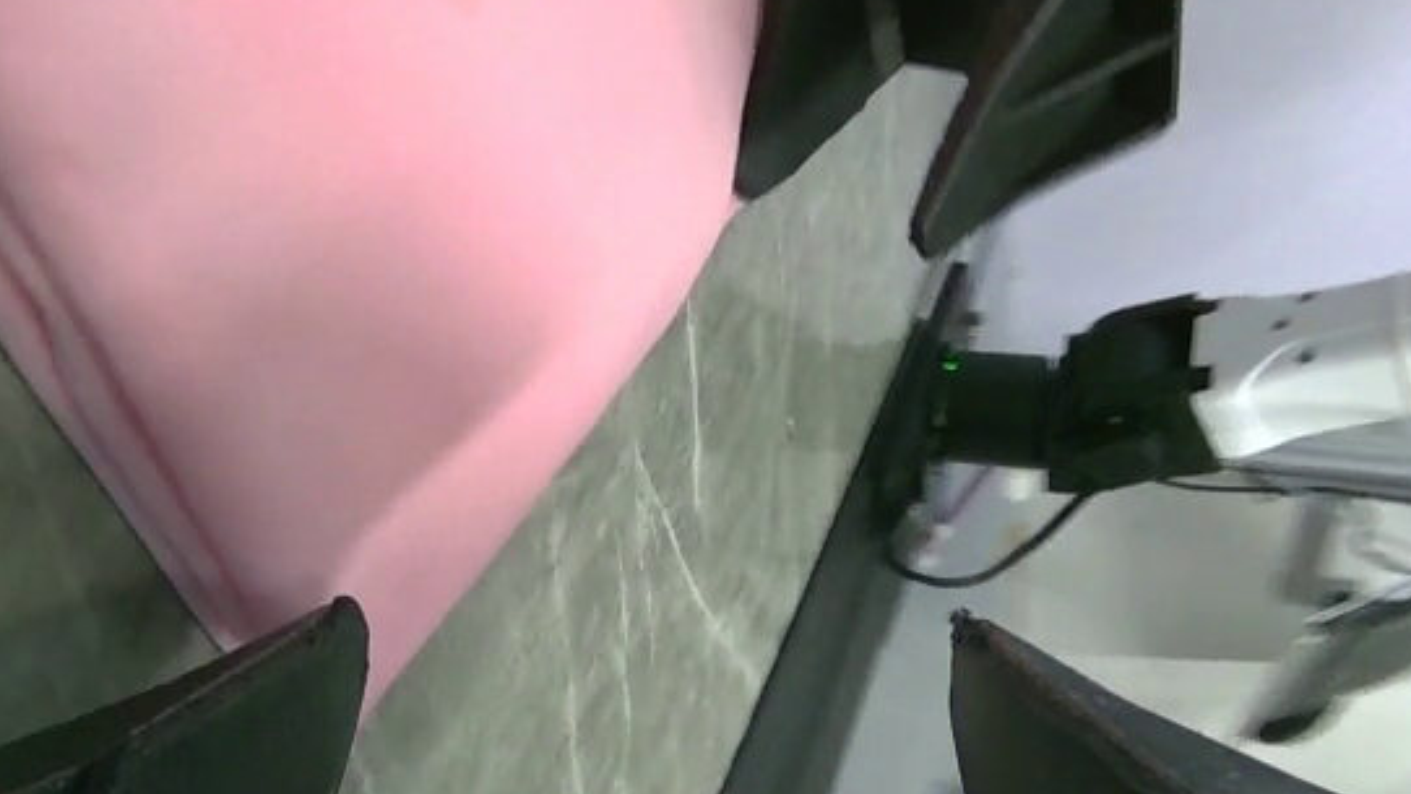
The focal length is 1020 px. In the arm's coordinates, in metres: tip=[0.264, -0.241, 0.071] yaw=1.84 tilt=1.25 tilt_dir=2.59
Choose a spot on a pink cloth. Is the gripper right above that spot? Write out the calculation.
Pink cloth: pixel (324, 188)
Where the gripper would land: (330, 586)
Error right in the picture ≈ -0.002 m
Error up in the picture ≈ 0.066 m
Picture right, in the arm's axes = (cos(yaw), sin(yaw)) = (cos(1.84), sin(1.84)) = (-0.266, 0.964)
Picture up, in the arm's axes = (-sin(yaw), cos(yaw)) = (-0.964, -0.266)
Move = error right × picture right + error up × picture up = -0.002 × (-0.266, 0.964) + 0.066 × (-0.964, -0.266) = (-0.063, -0.019) m
New position = tip + move = (0.264, -0.241) + (-0.063, -0.019) = (0.201, -0.260) m
Distance to move = √((-0.063)² + (-0.019)²) = 0.066 m
Lined up (within 0.02 m)? 0.066 ≥ 0.02, so no
